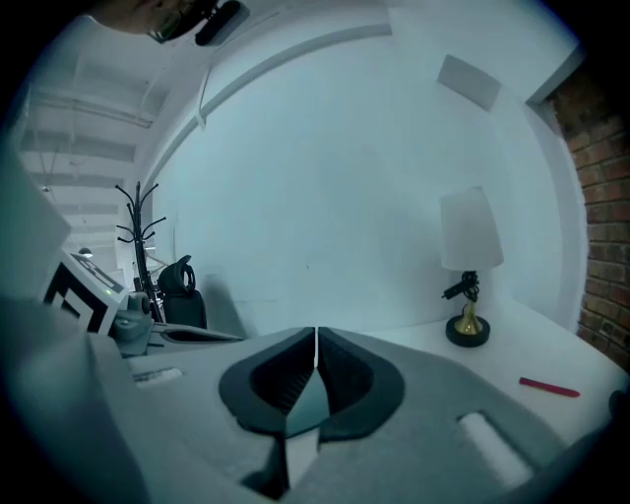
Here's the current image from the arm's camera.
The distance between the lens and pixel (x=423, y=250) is 40 centimetres.
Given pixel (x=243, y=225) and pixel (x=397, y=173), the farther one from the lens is pixel (x=243, y=225).
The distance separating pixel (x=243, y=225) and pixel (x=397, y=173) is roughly 62 centimetres.
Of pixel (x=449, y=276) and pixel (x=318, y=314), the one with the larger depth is pixel (x=318, y=314).
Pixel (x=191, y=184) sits 76 centimetres from the camera.
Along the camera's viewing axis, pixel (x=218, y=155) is 66 centimetres out.
